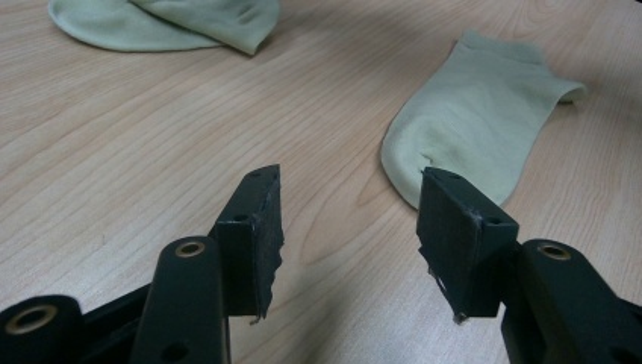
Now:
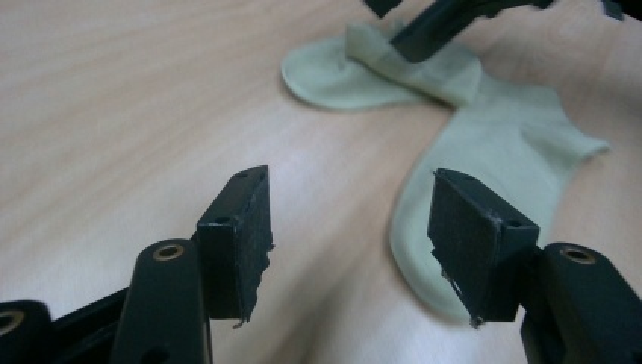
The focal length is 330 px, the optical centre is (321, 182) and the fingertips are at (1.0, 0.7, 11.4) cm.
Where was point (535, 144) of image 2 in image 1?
[515, 88]
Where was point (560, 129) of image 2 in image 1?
[541, 76]
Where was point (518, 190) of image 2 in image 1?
[498, 125]
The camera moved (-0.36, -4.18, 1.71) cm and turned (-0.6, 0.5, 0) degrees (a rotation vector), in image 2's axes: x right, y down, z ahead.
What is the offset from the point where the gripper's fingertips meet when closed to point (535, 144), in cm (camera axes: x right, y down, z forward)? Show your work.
Match in image 1: (515, 88)
Lens distortion: small
Corrected for the turn = (515, 88) rotated by (0.6, -0.5, 0) degrees = (512, 85)
Parallax in y = 85 - 144 = -59 px
Pixels from centre = 85 - 182 = -97 px
Depth = (focal length * move down - pixels from centre * move ahead) / parallax = (330 * (-4.18) - (-97) * 1.71) / (-59) = (-1379.4 - (-165.87)) / (-59) = -1213.53 / (-59) = 20.6 cm
Right of the camera = (x - centre x) * depth / focal length = (535 - 321) * 20.6 / 330 = 13.4 cm
Down from the camera = (y - centre y) * depth / focal length = (144 - 182) * 20.6 / 330 = -2.4 cm
Offset = (right, down, depth) - fingertips = (13.4, -2.4, 20.6) - (1.0, 0.7, 11.4) = (12.4, -3.1, 9.2) cm
Between the fingers? no
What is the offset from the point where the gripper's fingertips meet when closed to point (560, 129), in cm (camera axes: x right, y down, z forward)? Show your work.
Match in image 1: (541, 76)
Lens distortion: small
Corrected for the turn = (541, 76) rotated by (0.6, -0.5, 0) degrees = (538, 73)
Parallax in y = 73 - 129 = -56 px
Pixels from centre = 73 - 182 = -109 px
Depth = (focal length * move down - pixels from centre * move ahead) / parallax = (330 * (-4.18) - (-109) * 1.71) / (-56) = (-1379.4 - (-186.39)) / (-56) = -1193.01 / (-56) = 21.3 cm
Right of the camera ~ 15.7 cm
Down from the camera ~ -3.4 cm
Offset = (right, down, depth) - fingertips = (15.7, -3.4, 21.3) - (1.0, 0.7, 11.4) = (14.7, -4.1, 9.9) cm
Between the fingers? no
